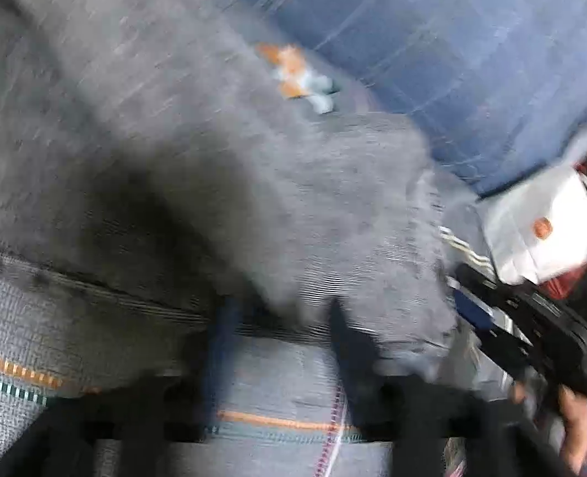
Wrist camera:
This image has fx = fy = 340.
Order point <315, 34> and the pants seen at <113, 143> by distance to the camera: which is closest?
the pants seen at <113, 143>
Estimate the extra distance from the camera to point <341, 97> compared with point <131, 301>. Give it in cm.
around 18.7cm
What is the depth value of point <360, 27>? Give it in cm.
around 30.9cm
Taking 30cm as the threshold, is point <384, 68> beyond it from the camera? (Y/N)
Y
